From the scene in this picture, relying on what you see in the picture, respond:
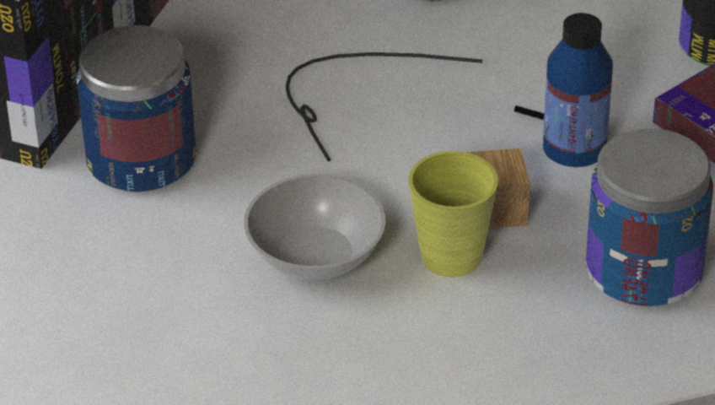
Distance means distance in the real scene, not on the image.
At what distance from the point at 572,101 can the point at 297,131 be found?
9.16 inches

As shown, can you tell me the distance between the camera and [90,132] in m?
1.813

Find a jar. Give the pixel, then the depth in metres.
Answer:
(649, 217), 1.674 metres

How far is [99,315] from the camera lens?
1.735 metres

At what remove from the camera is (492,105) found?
1917 mm

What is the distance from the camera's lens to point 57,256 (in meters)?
1.785

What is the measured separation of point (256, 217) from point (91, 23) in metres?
0.236

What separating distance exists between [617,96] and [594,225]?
0.777 ft

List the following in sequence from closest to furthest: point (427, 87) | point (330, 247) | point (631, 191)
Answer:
point (631, 191)
point (330, 247)
point (427, 87)

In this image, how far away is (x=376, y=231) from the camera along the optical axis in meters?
1.764

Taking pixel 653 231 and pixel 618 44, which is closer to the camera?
pixel 653 231

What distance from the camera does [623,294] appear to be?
5.664 feet

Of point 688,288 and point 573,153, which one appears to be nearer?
point 688,288

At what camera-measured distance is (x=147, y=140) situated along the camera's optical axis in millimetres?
1800

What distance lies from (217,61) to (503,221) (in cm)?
31.5

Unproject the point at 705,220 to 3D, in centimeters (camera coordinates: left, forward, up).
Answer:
(-25.4, 169.9, -1.3)

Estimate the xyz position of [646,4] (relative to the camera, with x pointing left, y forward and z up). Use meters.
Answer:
(-0.251, 2.019, 0.172)

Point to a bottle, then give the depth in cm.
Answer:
(577, 94), 180.8 cm

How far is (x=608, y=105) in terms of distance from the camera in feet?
6.016
